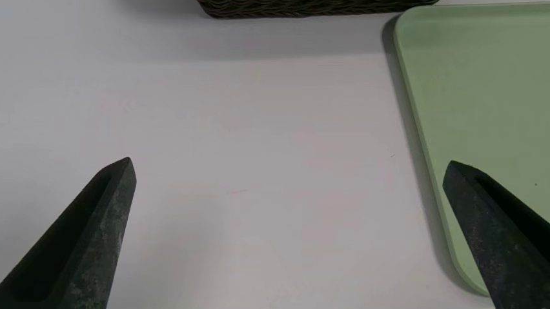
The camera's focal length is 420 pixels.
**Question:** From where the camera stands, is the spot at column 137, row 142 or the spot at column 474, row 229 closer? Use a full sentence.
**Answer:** Comparing the spot at column 137, row 142 with the spot at column 474, row 229, the nearer to the camera is the spot at column 474, row 229.

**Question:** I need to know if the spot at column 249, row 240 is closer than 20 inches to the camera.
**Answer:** Yes.

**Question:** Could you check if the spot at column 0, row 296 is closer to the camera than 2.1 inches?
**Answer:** No.

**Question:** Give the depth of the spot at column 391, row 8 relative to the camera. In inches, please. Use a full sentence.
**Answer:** The range from the camera to the spot at column 391, row 8 is 16 inches.

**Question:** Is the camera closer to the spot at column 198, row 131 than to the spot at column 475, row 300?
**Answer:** No.

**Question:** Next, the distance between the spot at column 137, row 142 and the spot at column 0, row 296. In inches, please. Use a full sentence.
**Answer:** Taking depth into account, the spot at column 137, row 142 and the spot at column 0, row 296 are 11 inches apart.

